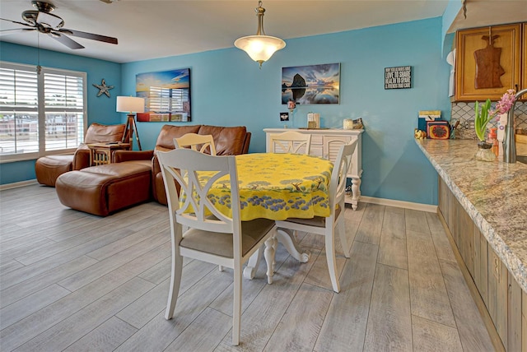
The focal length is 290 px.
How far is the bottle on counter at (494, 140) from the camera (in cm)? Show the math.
Endpoints: (493, 127), (497, 157)
Actual span ≈ 20.3 cm
Apparent span = √((497 - 493)² + (157 - 127)²) = 30 px
Depth = focal length × actual span / apparent span = 290 × 20.3 / 30 = 196.2 cm
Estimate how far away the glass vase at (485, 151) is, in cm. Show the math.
Endpoints: (485, 141), (485, 161)
Actual span ≈ 11.7 cm
Apparent span = 161 - 141 = 20 px
Depth = focal length × actual span / apparent span = 290 × 11.7 / 20 = 169.7 cm
